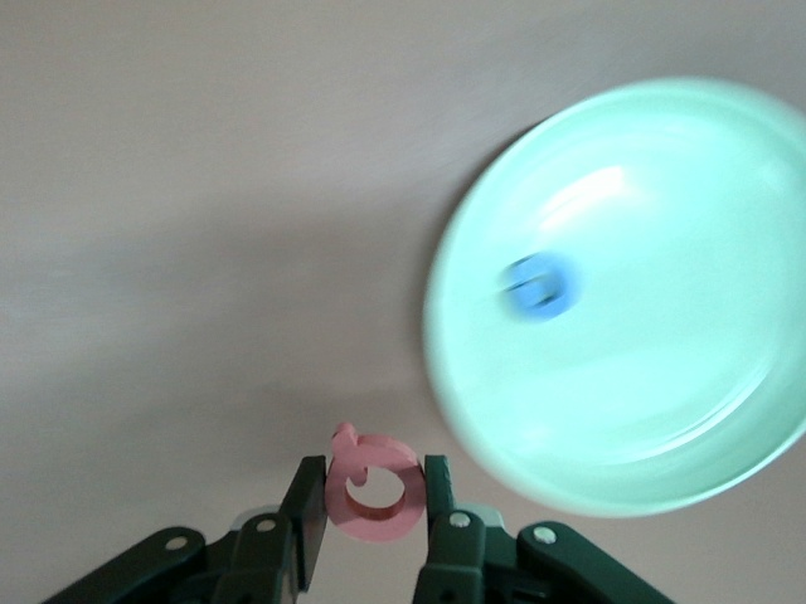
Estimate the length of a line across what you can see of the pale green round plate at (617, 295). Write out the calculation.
Actual size ≈ 19.6 cm
Edges: (615, 89), (615, 515)
Size in the image = 515 - 89 = 426 px
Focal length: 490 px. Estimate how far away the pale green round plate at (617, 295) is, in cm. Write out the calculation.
Depth = focal length × actual size / size in the image = 490 × 19.6 / 426 = 22.5 cm
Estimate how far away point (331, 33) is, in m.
0.212
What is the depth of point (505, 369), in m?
0.237
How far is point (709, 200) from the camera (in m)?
0.222
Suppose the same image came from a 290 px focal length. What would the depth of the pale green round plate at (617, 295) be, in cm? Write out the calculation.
Depth = focal length × actual size / size in the image = 290 × 19.6 / 426 = 13.3 cm
